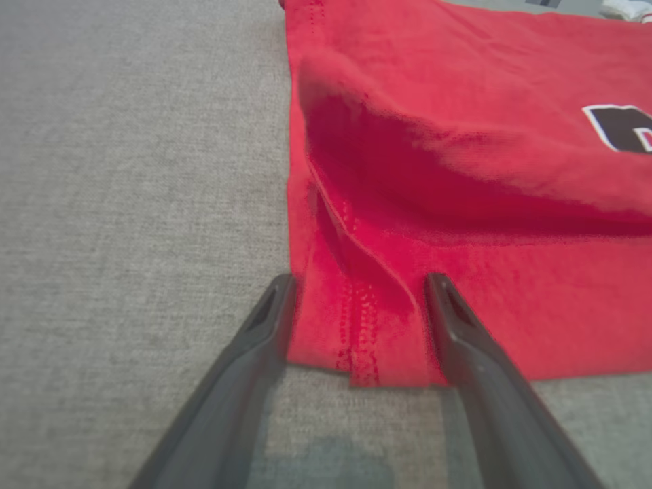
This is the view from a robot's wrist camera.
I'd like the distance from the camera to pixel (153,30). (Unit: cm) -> 18.0cm
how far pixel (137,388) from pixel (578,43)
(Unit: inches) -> 10.9in
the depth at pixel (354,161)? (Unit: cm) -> 9.6cm
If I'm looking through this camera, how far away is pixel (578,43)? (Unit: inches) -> 7.4in
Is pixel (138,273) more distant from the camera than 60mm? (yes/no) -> Yes
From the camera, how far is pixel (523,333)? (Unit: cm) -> 9.2cm
